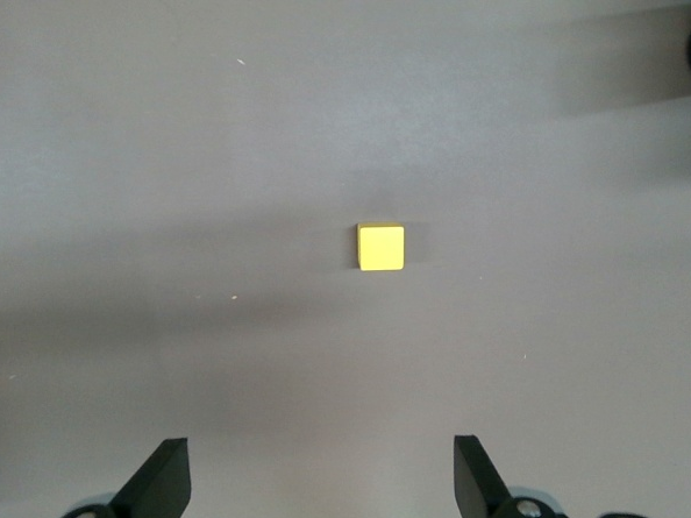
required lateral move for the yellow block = Right.
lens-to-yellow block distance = 20 inches.
